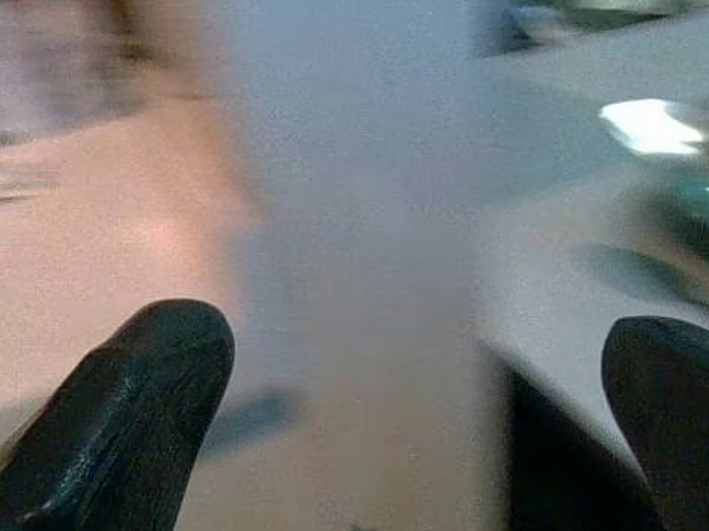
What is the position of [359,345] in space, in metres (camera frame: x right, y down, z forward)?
(0.002, 0.031, 0.234)

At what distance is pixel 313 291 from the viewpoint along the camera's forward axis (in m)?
0.213

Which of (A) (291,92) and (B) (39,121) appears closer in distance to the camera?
(A) (291,92)

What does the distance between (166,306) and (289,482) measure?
0.617ft

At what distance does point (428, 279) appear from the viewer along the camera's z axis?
0.230 metres

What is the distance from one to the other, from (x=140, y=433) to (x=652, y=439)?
2.72 inches

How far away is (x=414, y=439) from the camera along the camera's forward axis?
0.912ft

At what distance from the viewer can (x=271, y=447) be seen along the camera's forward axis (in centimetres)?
24.5

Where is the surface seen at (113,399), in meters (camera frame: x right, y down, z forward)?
(-0.027, 0.015, 0.068)

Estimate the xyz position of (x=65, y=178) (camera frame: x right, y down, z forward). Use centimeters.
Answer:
(-16.8, -5.1, 36.0)

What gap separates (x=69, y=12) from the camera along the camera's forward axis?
0.415 metres

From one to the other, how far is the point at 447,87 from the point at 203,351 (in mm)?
134

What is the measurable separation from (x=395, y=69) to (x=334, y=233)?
0.055 metres

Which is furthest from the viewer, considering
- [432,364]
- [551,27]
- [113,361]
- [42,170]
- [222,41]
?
[551,27]

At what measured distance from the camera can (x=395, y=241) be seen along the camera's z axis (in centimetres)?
21.6

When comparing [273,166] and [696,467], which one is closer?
[696,467]

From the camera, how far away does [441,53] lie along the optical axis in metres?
0.186

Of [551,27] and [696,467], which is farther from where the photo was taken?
[551,27]

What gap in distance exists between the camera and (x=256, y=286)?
20.5 cm

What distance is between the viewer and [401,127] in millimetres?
193

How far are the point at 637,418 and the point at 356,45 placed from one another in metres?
0.127

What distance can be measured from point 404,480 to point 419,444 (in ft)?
0.079

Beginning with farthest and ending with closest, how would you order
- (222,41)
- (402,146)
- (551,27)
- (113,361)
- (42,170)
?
(551,27)
(42,170)
(402,146)
(222,41)
(113,361)
